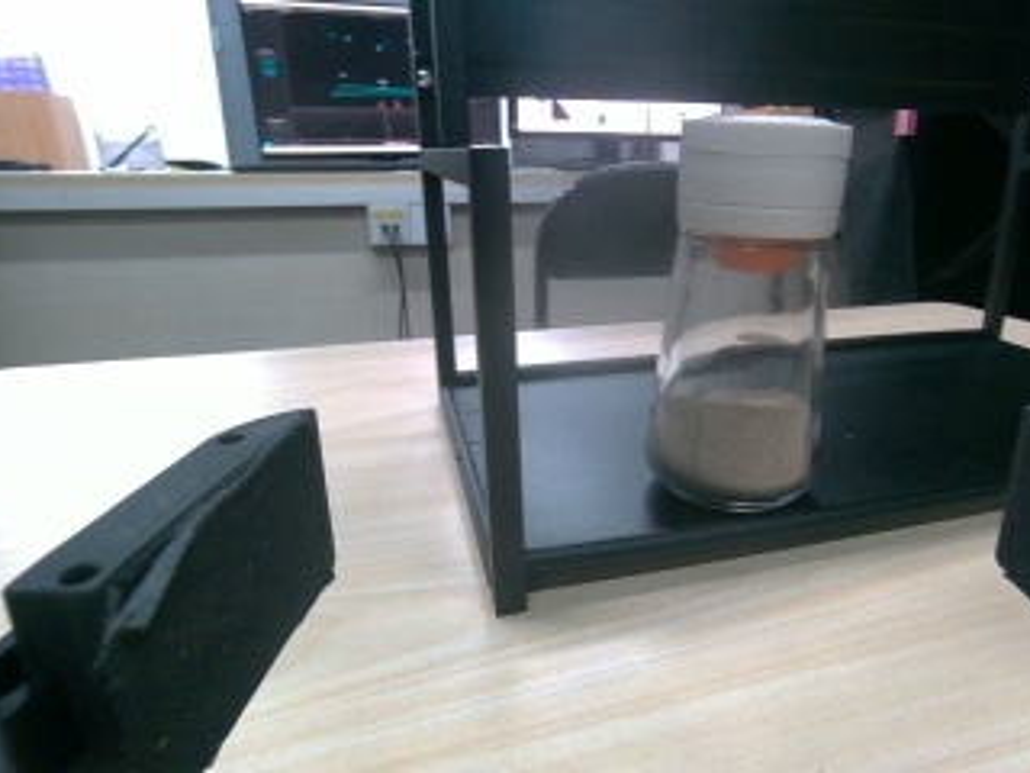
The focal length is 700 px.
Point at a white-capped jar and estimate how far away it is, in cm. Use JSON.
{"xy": [745, 304], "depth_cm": 30.3}
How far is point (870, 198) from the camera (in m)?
1.556
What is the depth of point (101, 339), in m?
1.441
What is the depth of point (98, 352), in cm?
144.6
